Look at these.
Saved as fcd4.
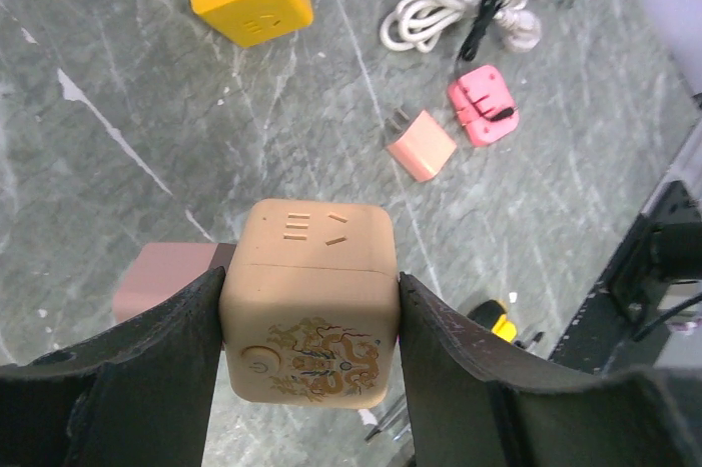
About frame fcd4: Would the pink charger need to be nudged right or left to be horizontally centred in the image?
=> left
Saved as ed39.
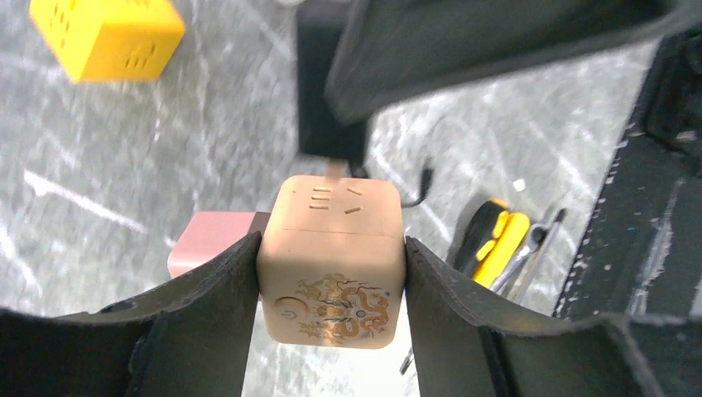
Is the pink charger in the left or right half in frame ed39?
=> left
